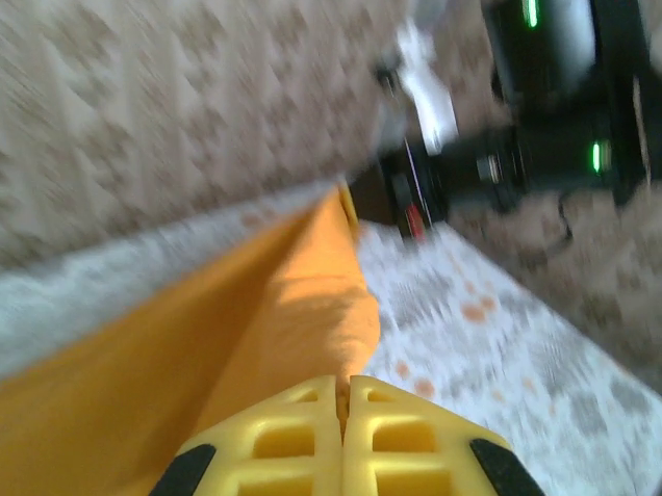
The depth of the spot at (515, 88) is 221 mm.
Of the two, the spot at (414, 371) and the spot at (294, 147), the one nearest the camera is the spot at (414, 371).
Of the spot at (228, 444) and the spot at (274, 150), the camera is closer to the spot at (228, 444).
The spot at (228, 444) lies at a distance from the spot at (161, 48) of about 573 mm.
